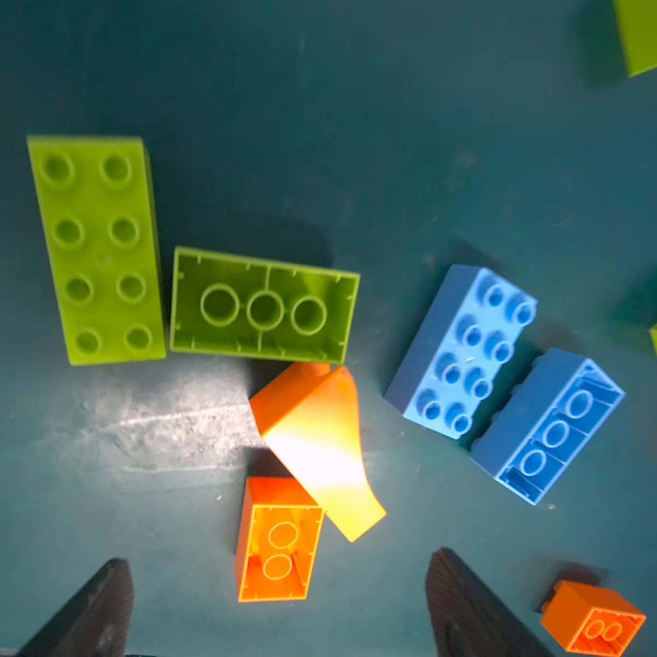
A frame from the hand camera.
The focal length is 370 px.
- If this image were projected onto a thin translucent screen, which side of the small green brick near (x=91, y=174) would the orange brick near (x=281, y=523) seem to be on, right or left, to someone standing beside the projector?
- right
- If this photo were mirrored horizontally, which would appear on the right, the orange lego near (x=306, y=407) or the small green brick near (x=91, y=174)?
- the small green brick
